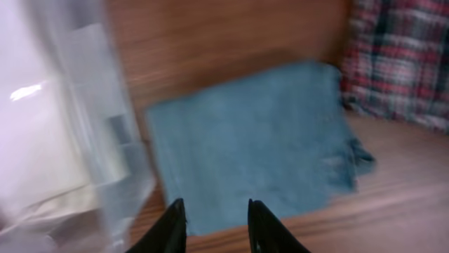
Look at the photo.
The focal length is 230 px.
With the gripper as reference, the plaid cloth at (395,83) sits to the right.
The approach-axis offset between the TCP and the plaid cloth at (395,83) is 7.2 inches.
